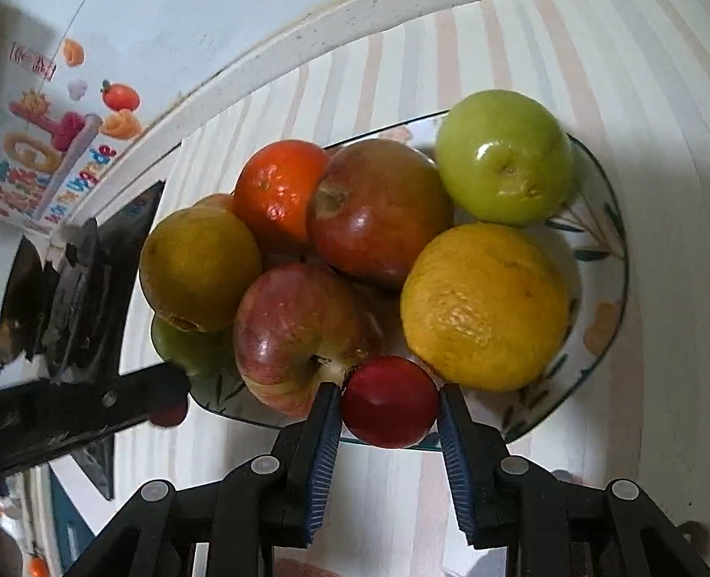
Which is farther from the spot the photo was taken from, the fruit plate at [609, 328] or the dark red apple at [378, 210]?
The dark red apple.
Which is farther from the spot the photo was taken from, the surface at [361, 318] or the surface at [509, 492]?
The surface at [361, 318].
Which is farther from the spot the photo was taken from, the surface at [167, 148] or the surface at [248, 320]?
The surface at [167, 148].
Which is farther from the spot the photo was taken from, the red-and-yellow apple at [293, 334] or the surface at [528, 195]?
The red-and-yellow apple at [293, 334].
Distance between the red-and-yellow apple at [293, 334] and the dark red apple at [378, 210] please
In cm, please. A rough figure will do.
About 5 cm.
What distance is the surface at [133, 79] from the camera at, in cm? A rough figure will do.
About 34 cm.
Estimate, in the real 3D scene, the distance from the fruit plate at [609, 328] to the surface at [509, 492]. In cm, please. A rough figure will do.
About 7 cm.
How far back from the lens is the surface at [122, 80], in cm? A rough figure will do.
About 34 cm.
